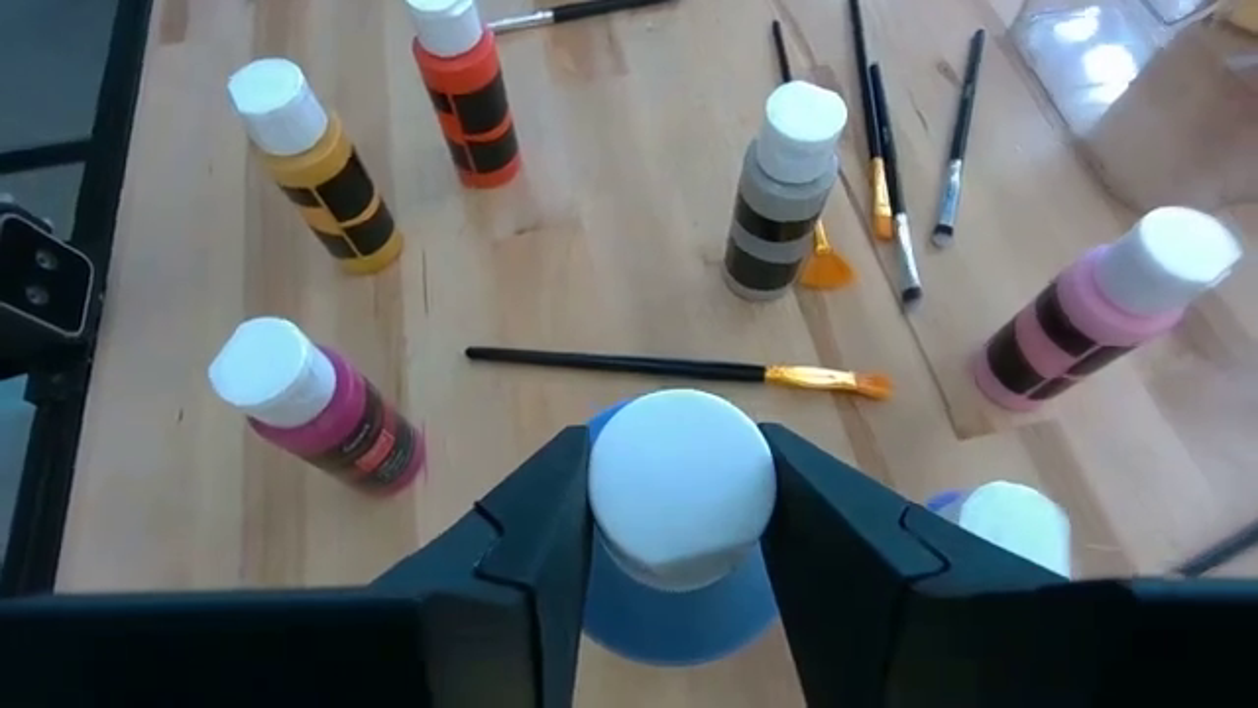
Is the pink bottle at (1115, 297) less than 7cm in width?
Yes
If you use the brush at (797, 376) as a reference, is the pink bottle at (1115, 297) on the left or the right in the photo?
Right
